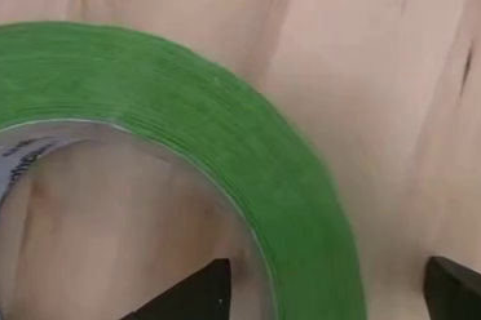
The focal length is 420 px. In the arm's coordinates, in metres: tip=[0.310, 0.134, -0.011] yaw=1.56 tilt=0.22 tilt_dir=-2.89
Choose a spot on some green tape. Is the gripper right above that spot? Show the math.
Green tape: at (5, 76)
Spot straight below the gripper: (334, 275)
Gap right in the image ~ -0.066 m
Gap up in the image ~ 0.046 m
Image right, in the arm's axes = (cos(yaw), sin(yaw)) = (cos(1.56), sin(1.56)) = (0.011, 1.000)
Image up, in the arm's axes = (-sin(yaw), cos(yaw)) = (-1.000, 0.011)
Move = gap right * image right + gap up * image up = -0.066 * (0.011, 1.000) + 0.046 * (-1.000, 0.011) = (-0.047, -0.065) m
Goal = tip + move = (0.310, 0.134) + (-0.047, -0.065) = (0.263, 0.069) m
Length of the move = sqrt((-0.047)**2 + (-0.065)**2) = 0.080 m
Lined up (within 0.02 m)? 0.080 >= 0.02, so no
